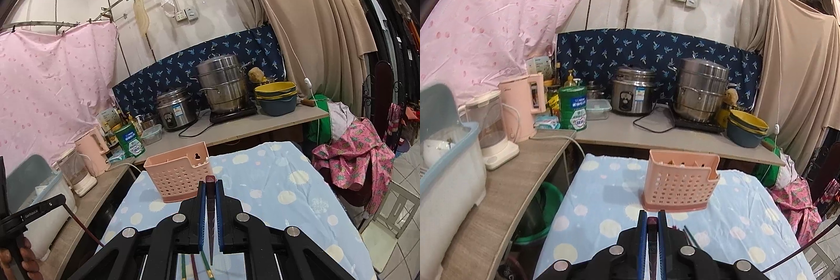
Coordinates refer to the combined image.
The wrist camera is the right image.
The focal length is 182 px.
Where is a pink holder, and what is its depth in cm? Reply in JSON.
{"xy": [681, 182], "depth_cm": 41.9}
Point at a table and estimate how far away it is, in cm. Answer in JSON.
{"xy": [598, 200], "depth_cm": 45.3}
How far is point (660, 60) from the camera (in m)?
1.036
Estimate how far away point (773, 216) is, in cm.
49.5
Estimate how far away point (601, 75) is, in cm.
110.8
